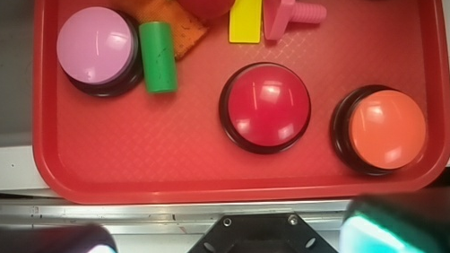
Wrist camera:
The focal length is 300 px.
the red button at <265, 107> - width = 8.1 cm.
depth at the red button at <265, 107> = 25.8 cm.
